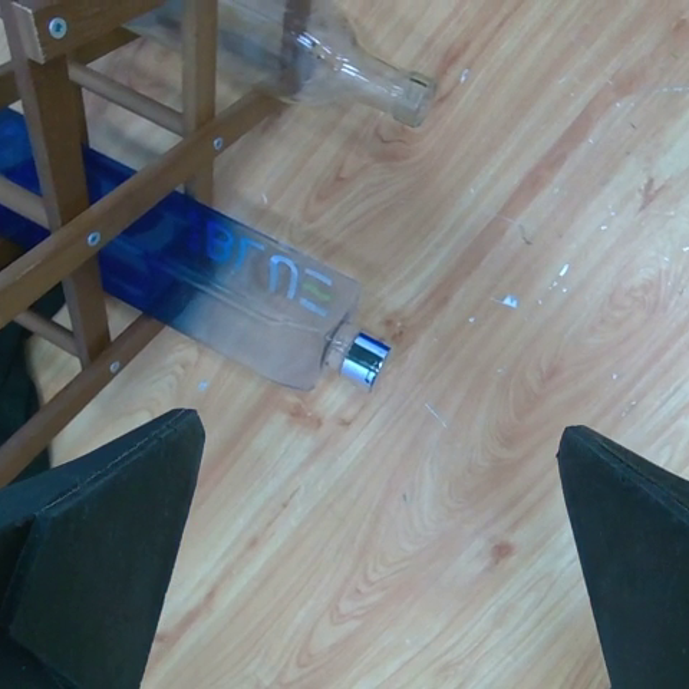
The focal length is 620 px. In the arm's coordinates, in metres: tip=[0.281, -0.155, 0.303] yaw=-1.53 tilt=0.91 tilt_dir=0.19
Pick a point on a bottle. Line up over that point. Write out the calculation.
Bottle: at (292, 53)
Going straight down, the gripper lands at: (459, 389)
Error right in the image ≈ -0.094 m
Error up in the image ≈ 0.197 m
Image right, in the arm's axes = (cos(yaw), sin(yaw)) = (cos(-1.53), sin(-1.53)) = (0.041, -0.999)
Image up, in the arm's axes = (-sin(yaw), cos(yaw)) = (0.999, 0.041)
Move = error right × image right + error up × image up = -0.094 × (0.041, -0.999) + 0.197 × (0.999, 0.041) = (0.193, 0.102) m
Target = tip + move = (0.281, -0.155) + (0.193, 0.102) = (0.474, -0.053) m
Distance to move = √(0.193² + 0.102²) = 0.218 m
Lined up to begin with (within 0.02 m)? 0.218 ≥ 0.02, so no
